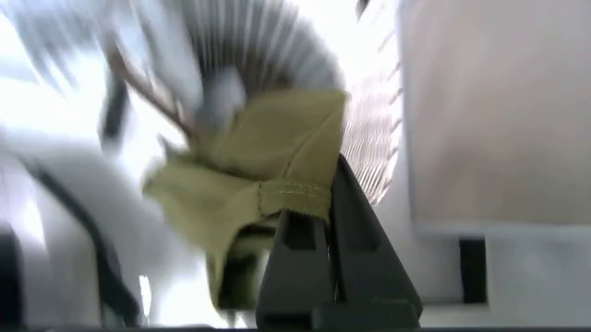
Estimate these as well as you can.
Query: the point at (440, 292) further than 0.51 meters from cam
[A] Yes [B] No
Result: A
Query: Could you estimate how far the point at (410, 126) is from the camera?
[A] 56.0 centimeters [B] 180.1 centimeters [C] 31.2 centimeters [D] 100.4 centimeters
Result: D
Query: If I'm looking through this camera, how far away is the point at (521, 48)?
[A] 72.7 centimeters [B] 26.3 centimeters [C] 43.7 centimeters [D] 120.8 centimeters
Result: A
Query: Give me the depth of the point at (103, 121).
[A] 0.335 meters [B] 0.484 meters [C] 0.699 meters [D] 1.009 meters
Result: C
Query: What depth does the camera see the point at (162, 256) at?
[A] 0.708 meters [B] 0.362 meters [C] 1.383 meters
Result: A
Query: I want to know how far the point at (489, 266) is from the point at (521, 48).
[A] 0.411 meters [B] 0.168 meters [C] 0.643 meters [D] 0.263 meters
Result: C
